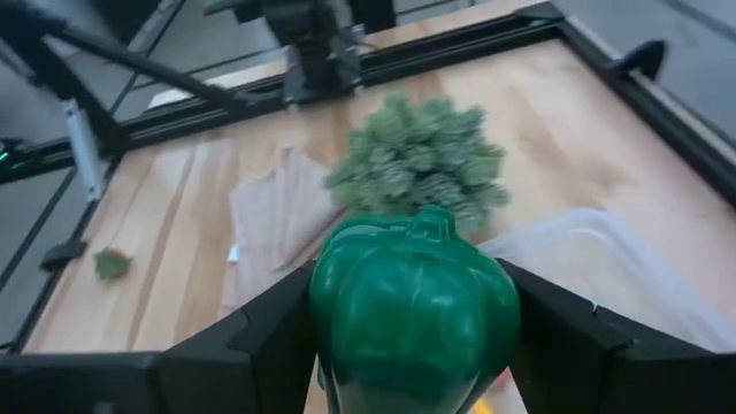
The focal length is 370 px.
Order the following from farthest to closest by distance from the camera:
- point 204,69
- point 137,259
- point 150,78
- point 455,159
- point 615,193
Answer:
point 204,69 → point 150,78 → point 137,259 → point 615,193 → point 455,159

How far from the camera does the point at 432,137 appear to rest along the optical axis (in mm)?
281

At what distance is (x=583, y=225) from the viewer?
28.4 centimetres

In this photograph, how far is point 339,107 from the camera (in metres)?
0.570

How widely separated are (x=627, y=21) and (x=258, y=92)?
2.301 metres

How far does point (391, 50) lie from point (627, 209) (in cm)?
42.4

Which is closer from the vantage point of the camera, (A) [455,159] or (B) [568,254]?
(A) [455,159]

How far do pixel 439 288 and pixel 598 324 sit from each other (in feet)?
0.093

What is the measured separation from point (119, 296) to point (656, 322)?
527 millimetres

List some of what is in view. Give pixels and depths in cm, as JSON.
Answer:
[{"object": "green pepper", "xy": [411, 301], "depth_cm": 6.9}]

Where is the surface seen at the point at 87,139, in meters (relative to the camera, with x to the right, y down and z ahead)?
(-0.430, -0.106, 0.565)

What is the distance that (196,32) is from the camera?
3.292 meters

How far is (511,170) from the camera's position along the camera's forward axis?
0.414 meters

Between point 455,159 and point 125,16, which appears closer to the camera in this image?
point 455,159

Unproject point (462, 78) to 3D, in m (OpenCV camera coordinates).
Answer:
(0.138, -0.192, 0.549)

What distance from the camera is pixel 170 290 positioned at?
0.413m

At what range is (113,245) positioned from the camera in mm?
484

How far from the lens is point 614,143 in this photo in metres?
0.407
